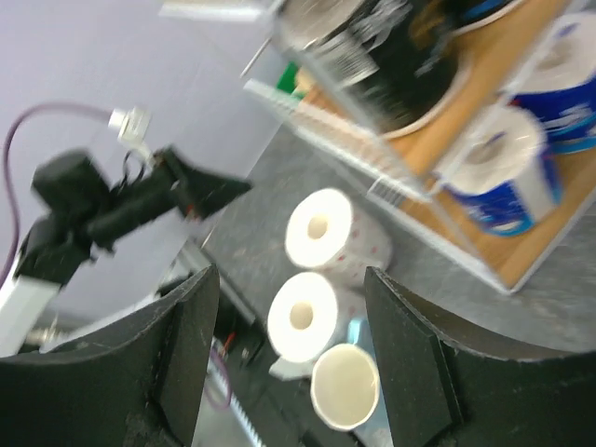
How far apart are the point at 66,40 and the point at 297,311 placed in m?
0.627

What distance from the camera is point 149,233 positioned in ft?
2.834

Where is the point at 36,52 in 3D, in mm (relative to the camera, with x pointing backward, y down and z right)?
(-626, -299, -451)

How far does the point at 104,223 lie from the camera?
17.47 inches

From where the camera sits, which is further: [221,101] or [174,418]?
[221,101]

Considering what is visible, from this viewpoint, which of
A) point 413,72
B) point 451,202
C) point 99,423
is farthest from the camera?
point 451,202

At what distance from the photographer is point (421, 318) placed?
0.092m

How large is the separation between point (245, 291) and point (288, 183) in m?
0.236

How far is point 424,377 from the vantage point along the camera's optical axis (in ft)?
0.272

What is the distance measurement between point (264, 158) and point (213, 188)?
404 millimetres

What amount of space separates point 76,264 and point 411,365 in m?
0.470

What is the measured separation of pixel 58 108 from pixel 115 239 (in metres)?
0.372

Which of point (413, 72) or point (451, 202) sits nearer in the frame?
point (413, 72)

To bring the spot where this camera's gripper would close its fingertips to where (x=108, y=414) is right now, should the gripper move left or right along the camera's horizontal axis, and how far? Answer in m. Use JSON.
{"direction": "left", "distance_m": 0.030}

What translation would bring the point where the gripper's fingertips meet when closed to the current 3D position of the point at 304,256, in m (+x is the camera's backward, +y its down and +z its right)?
(-0.333, 0.022, 0.012)

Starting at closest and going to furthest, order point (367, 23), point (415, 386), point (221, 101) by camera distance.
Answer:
point (415, 386) < point (367, 23) < point (221, 101)

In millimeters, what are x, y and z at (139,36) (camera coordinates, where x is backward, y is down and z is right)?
(-699, -364, -304)

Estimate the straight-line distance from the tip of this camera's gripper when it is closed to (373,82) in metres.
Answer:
0.148

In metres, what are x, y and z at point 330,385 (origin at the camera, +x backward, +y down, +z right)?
(-0.405, 0.179, 0.038)

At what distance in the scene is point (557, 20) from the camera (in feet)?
0.795

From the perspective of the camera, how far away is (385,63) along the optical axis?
0.732ft

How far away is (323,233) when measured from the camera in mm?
500

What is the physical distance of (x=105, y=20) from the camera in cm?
66.0

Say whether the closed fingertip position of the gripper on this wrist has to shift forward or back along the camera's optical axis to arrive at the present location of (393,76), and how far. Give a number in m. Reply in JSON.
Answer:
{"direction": "forward", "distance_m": 0.082}

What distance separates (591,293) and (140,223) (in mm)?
513

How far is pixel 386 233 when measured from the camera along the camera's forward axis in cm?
53.7

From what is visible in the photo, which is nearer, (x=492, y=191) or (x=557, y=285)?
(x=492, y=191)
